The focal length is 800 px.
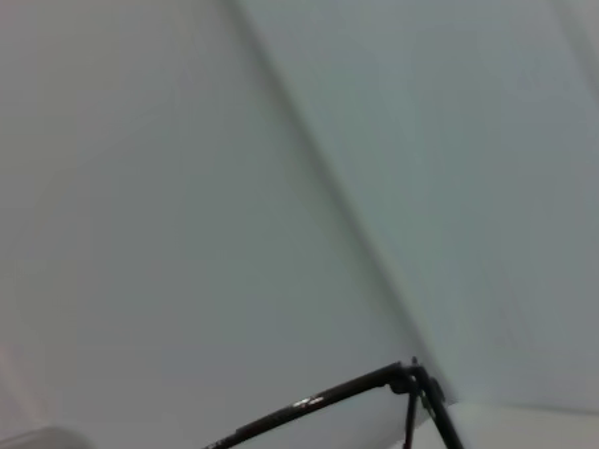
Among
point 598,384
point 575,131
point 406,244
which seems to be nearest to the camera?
point 575,131

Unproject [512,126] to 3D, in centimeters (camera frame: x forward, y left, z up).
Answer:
(62.6, -16.7, 7.7)

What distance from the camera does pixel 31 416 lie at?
0.730 metres

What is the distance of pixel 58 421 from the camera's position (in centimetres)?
73.9

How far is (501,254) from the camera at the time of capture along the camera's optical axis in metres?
0.730

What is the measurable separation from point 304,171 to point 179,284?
0.177m

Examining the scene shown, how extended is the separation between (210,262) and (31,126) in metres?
0.206

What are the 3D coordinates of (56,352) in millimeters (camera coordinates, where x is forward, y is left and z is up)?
(741, 219, -117)

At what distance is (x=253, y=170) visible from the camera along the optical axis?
825 millimetres

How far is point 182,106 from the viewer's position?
31.46 inches

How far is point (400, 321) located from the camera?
883 millimetres

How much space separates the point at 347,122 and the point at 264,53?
11.2 cm

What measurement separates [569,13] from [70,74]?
45.4 cm

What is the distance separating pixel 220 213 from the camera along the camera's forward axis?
0.808m

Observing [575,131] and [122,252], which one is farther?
[122,252]

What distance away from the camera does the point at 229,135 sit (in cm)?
81.6

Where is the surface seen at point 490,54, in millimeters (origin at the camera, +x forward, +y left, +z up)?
(606, -145, 129)

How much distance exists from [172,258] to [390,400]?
0.287 m

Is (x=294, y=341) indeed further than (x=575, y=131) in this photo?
Yes

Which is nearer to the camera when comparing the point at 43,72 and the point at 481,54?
the point at 481,54

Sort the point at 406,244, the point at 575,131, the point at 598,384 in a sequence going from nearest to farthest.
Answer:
1. the point at 575,131
2. the point at 598,384
3. the point at 406,244

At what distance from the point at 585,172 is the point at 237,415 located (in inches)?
16.47

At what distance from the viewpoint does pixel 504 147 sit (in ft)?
2.121
